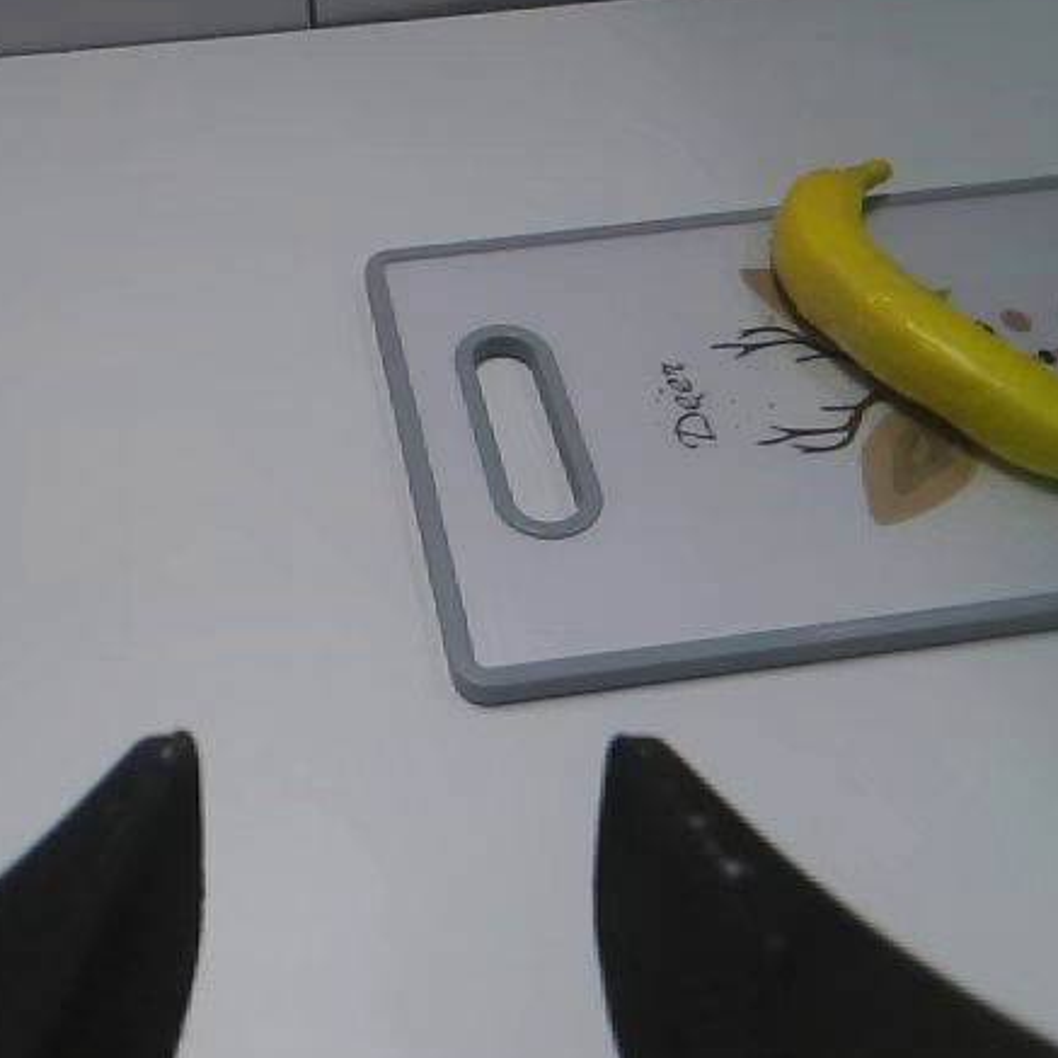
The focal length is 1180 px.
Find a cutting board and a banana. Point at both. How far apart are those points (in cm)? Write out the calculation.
Cutting board: at (754, 519), depth ≈ 42.3 cm
Banana: at (1013, 405), depth ≈ 41.3 cm
Gap in the image plane ≈ 9.4 cm
Depth gap = 42.3 − 41.3 = 1.0 cm
Straight-line distance = √(gap in the image plane² + depth gap²) = √(9.4² + 1.0²) = 9.5 cm
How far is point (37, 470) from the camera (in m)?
0.45
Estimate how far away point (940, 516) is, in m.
0.42
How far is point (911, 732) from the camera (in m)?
0.38
